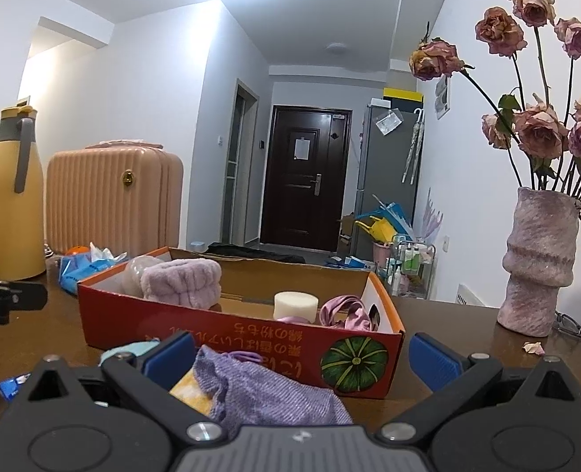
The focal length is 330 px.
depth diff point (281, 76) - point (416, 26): 2.04m
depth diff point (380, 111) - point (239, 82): -0.62m
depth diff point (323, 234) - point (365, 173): 1.86m
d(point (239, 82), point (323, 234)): 2.44m
